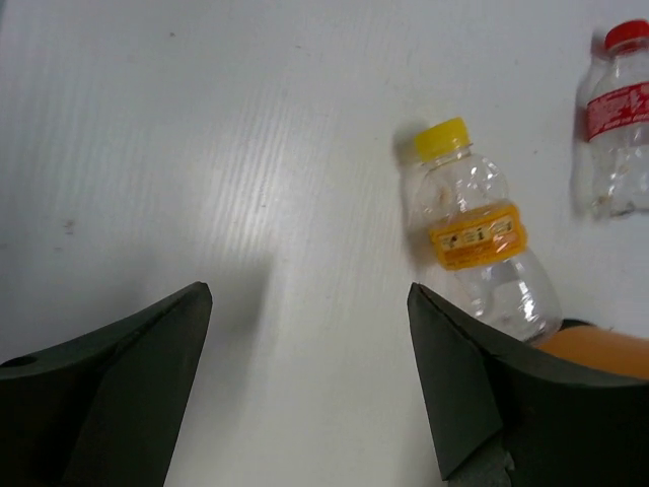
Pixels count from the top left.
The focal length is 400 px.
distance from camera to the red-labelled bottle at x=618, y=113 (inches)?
Roughly 12.0 in.
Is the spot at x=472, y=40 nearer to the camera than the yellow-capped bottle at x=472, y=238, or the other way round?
The yellow-capped bottle at x=472, y=238.
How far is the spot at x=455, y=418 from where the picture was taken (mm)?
Roughly 98 mm.
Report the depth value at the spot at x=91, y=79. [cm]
Roughly 18.8 cm.
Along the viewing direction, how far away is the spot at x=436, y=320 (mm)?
Roughly 115 mm.
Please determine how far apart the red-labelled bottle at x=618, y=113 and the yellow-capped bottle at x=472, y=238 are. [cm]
Roughly 19.0 cm.
